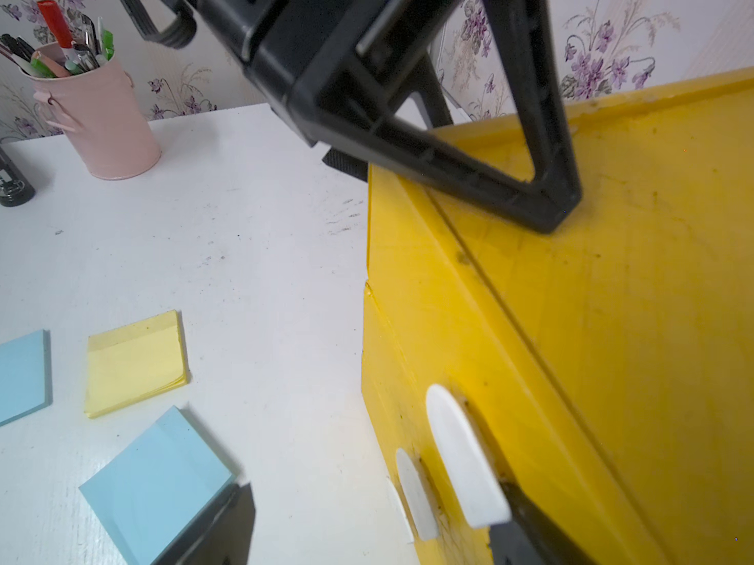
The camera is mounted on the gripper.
Question: Which way does the yellow sticky note at 137,363 have to go in the picture to reach the blue note at 147,494? Up or down?
Answer: Down.

Question: If the goal is clearance from the yellow sticky note at 137,363, is the correct sideways move for the gripper right or left?
Answer: Right.

Question: In the camera image, which side of the gripper is the blue note at 147,494 on: left or right?
Answer: Left.

